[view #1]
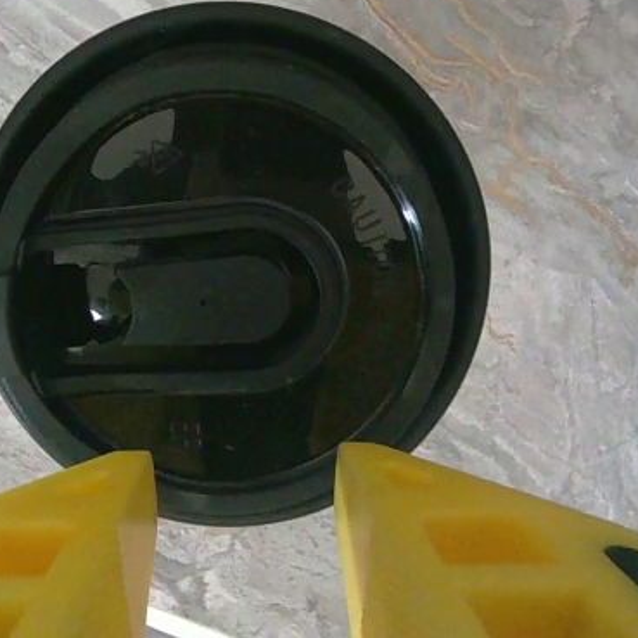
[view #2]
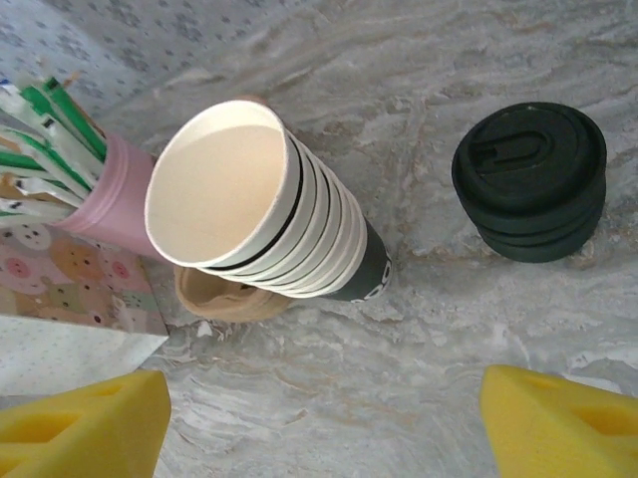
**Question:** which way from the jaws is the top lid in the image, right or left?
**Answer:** right

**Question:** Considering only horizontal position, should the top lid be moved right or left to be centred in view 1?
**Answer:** right

